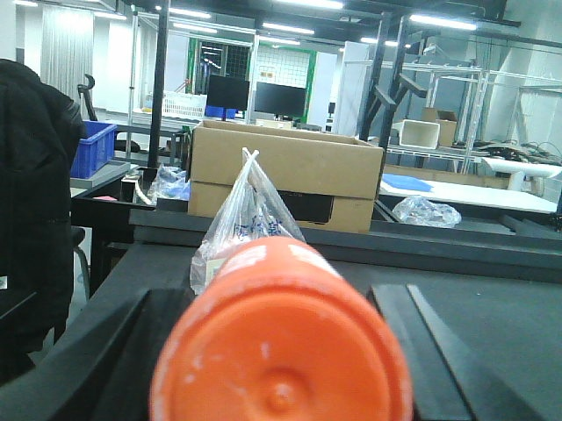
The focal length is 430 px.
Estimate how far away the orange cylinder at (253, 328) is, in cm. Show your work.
Real span ≈ 3.8 cm
Edges: (173, 328), (389, 328)
Span in pixels = 389 − 173 = 216 px
Depth = focal length × real span ÷ span in pixels = 430 × 3.8 ÷ 216 = 7.6 cm
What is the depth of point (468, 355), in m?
0.082
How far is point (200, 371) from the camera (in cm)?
7.4
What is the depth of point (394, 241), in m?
1.055
